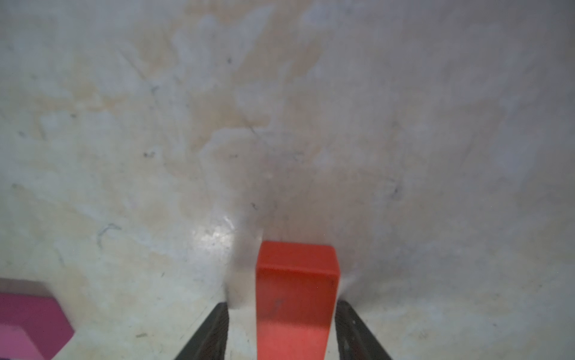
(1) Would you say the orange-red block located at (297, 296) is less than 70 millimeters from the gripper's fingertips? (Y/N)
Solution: Y.
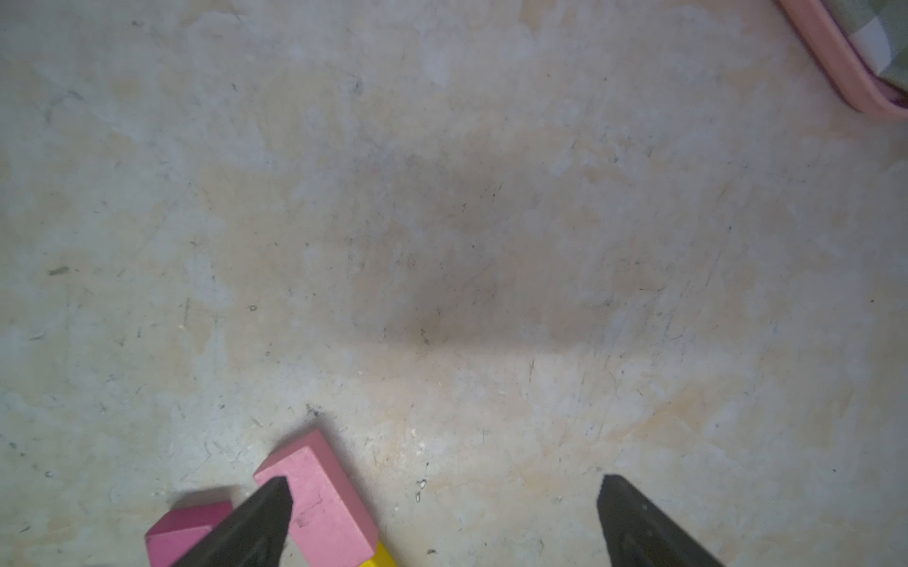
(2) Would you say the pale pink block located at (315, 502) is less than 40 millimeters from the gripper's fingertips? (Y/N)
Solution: N.
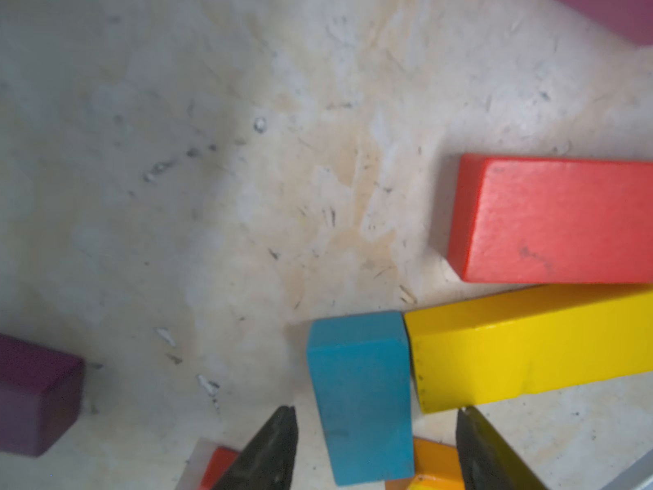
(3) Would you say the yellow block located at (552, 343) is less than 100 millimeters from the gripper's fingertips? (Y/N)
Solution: Y.
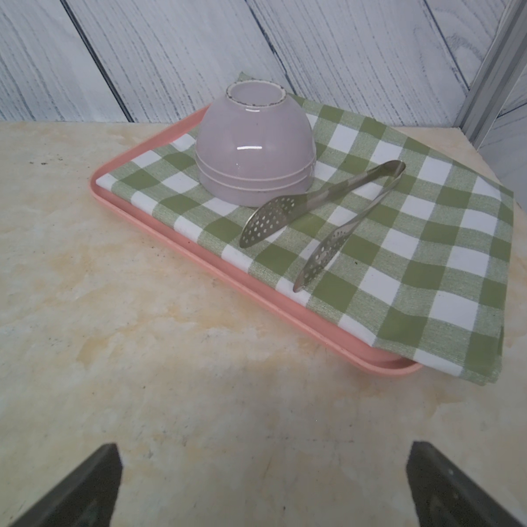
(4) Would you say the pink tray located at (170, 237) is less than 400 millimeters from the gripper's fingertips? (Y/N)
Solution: Y.
